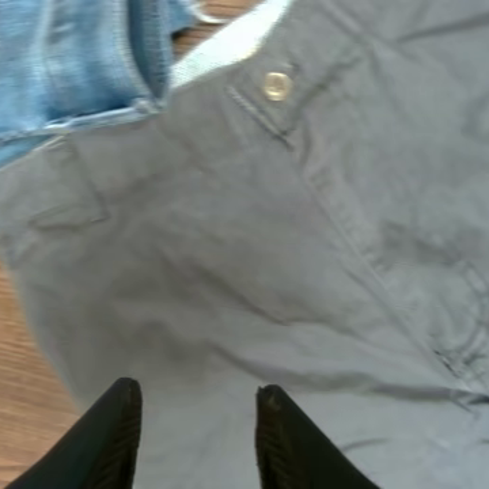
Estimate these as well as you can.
- The small round metal-look button: left or right of the hand? Answer in JSON.
- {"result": "right"}
- Quick check: fingertips to the small round metal-look button, along the approach axis, how far, in centimetres? No need to be exact. Answer in JSON.
- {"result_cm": 20}
- by how far is the small round metal-look button above or below the gripper axis in the wrist cam image
(in centimetres) No need to be exact. Answer in JSON. Count up as positive.
- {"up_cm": 5}
